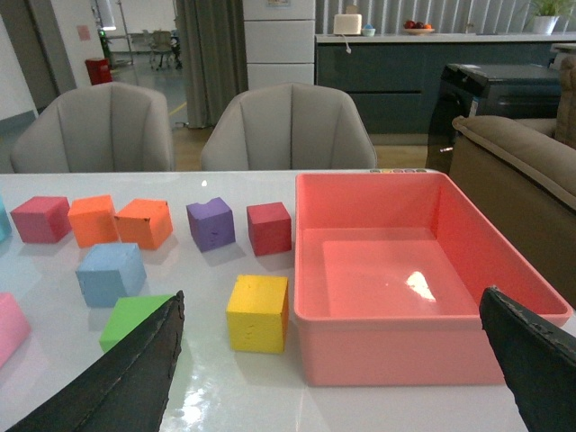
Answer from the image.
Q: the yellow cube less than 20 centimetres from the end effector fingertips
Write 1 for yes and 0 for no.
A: 0
